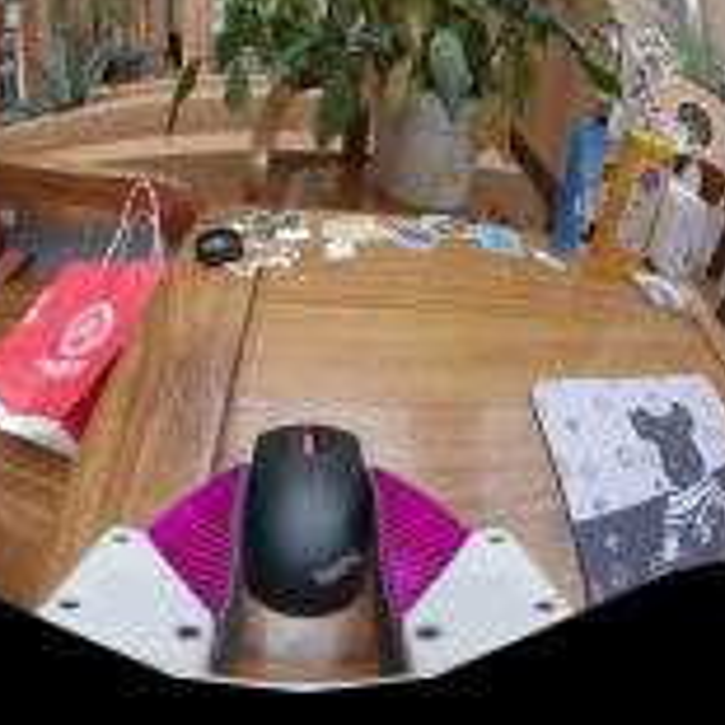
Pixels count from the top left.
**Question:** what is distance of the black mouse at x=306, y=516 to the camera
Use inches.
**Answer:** 5.1 in.

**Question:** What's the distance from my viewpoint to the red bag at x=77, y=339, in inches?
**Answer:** 16.5 in.

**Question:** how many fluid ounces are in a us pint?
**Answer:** there are 16 us fluid ounces in a us pint.

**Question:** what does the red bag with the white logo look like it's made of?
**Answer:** paper

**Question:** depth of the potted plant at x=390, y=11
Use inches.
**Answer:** 22.0 in.

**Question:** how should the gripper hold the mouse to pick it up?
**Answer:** gently by its two sides, without pressing the buttons

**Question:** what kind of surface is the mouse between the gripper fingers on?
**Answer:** a wooden tabletop

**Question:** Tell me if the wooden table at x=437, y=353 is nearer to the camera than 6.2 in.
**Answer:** No.

